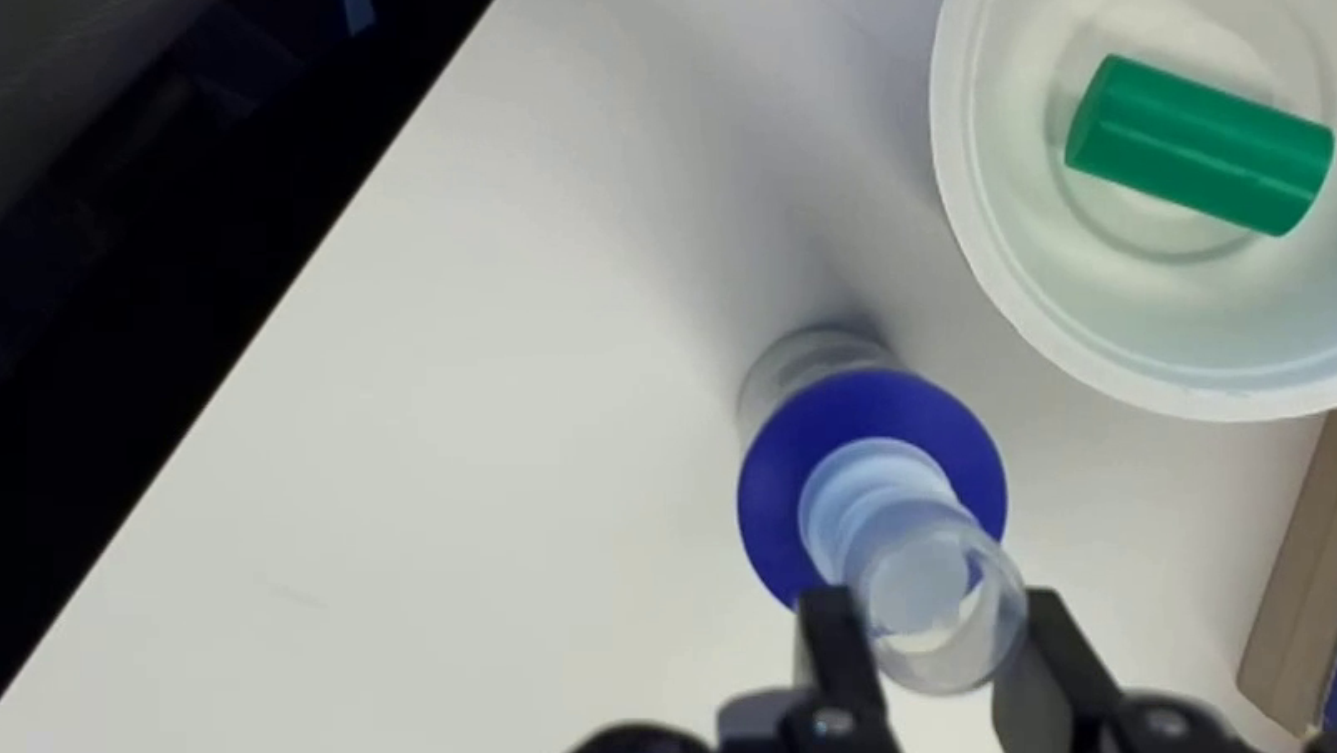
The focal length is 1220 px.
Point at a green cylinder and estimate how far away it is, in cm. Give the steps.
Pixel: (1199, 147)
Opposite edges: (1077, 105), (1320, 189)
Size in pixels = √((1320 - 1077)² + (189 - 105)²) = 257 px
Actual size ≈ 6.6 cm
Depth = focal length × actual size / size in pixels = 1220 × 6.6 / 257 = 31.3 cm
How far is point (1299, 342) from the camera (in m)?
0.32
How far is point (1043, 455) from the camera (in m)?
0.37
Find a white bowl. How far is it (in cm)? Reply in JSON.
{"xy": [1009, 289], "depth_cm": 30.2}
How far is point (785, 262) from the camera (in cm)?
35.9
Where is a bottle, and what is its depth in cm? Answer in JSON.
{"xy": [776, 507], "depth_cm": 23.9}
